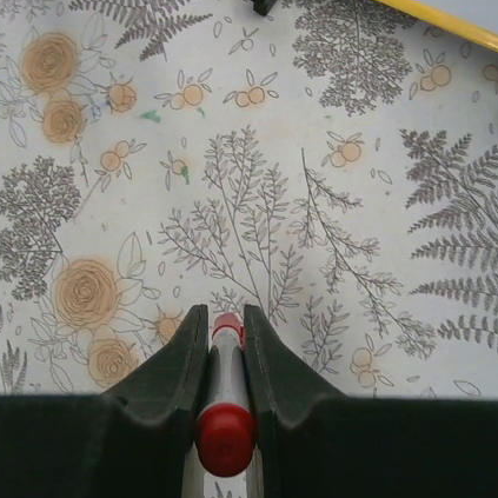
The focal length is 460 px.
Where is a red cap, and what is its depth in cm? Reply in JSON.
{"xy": [225, 427], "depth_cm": 7.5}
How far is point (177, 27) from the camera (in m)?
0.270
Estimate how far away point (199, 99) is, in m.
0.261
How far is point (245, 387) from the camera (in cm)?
9.5
